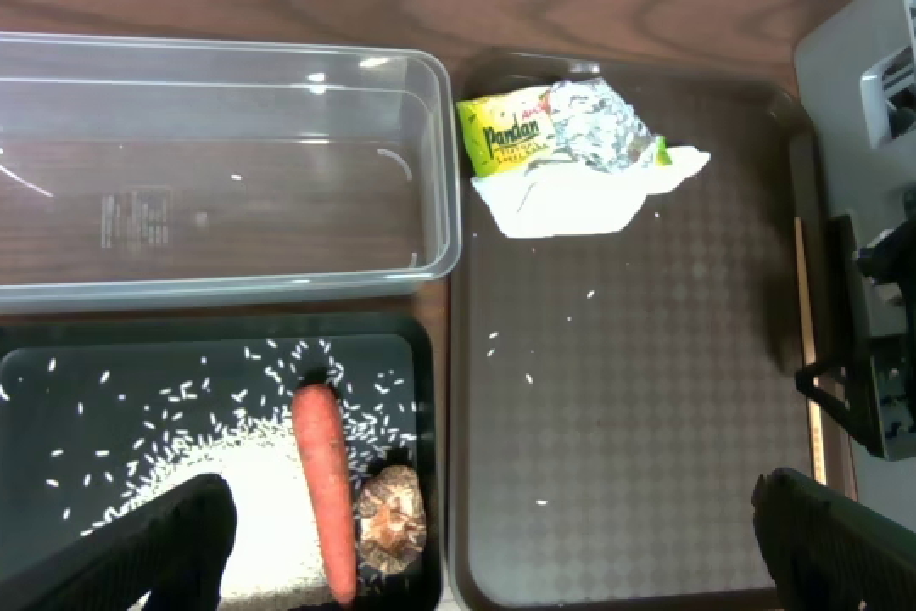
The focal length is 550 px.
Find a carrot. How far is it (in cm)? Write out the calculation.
Position in the image: (316, 414)
Edge pixels: (310, 499), (351, 493)
Apparent size = sqrt((351 - 310)^2 + (499 - 493)^2) = 41 px
Real size ≈ 2.4 cm
Depth = focal length * real size / apparent size = 550 * 2.4 / 41 = 32.2 cm
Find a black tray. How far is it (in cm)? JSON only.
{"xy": [614, 452], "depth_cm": 38.9}
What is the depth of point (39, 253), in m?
0.341
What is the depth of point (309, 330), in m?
0.362
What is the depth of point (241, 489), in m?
0.339
